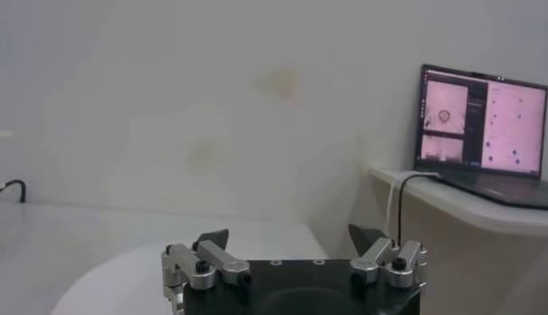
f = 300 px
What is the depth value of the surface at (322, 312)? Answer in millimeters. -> Somewhere near 123 mm.
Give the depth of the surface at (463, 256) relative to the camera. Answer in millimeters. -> Estimated at 770 mm.
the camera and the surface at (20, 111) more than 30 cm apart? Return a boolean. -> true
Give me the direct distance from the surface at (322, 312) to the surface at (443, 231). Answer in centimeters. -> Estimated: 76.3 cm.
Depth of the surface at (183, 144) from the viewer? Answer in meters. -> Roughly 0.658 m from the viewpoint.
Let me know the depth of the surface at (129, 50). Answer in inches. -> I'd say 24.6 in.
